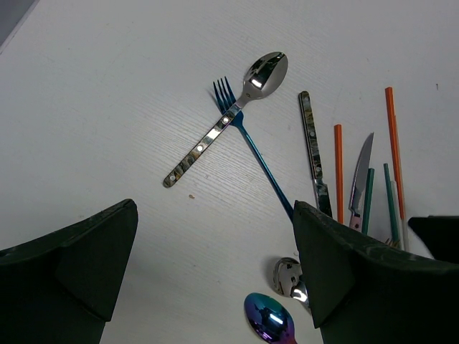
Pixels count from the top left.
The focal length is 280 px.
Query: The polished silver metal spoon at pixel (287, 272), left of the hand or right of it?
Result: Hmm, right.
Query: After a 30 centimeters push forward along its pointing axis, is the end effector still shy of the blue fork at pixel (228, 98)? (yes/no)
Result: no
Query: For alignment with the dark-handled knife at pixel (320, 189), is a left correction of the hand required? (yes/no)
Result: no
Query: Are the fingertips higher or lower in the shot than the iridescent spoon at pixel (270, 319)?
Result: The fingertips are higher in the shot.
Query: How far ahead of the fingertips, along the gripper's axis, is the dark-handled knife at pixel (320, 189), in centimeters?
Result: Something like 13.5 centimeters.
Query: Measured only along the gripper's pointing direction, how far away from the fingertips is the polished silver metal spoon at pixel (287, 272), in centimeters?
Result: Something like 3.7 centimeters.
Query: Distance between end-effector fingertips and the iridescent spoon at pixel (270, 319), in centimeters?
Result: My estimate: 24.1 centimeters.
